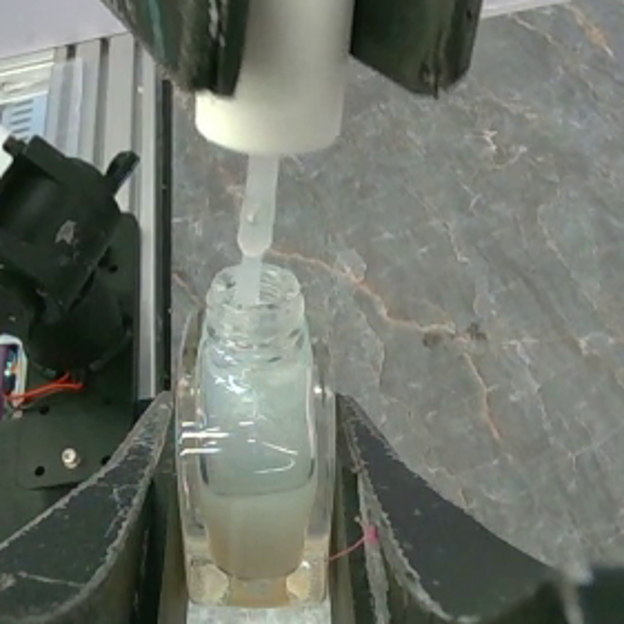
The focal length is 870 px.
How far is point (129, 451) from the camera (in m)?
0.127
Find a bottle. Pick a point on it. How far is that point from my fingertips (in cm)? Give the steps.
Where the fingertips would meet: at (262, 418), depth ≈ 14.9 cm
Bottle: at (256, 405), depth ≈ 11.0 cm
Forward = object depth − fingertip depth = 11.0 − 14.9 = -3.9 cm
Right of the fingertips ≈ 0.0 cm
Down from the fingertips ≈ -0.7 cm
Total distance = √(forward² + right² + down²) = √((-3.9)² + 0.0² + (-0.7)²) = 4.0 cm
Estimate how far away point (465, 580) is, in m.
0.082
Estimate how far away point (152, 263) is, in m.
0.585
